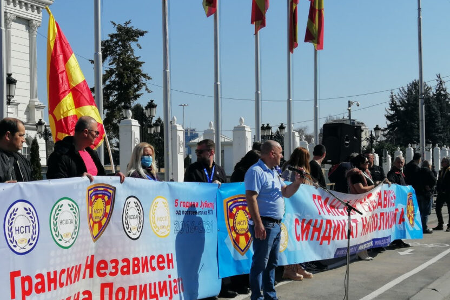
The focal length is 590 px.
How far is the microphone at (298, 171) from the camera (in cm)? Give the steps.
Opposite edges: (288, 167), (305, 176)
Physical span across the line of sight ≈ 21.6 cm
Span in pixels = sqrt((305 - 288)^2 + (176 - 167)^2) = 19 px
Depth = focal length * physical span / span in pixels = 590 * 21.6 / 19 = 670.7 cm
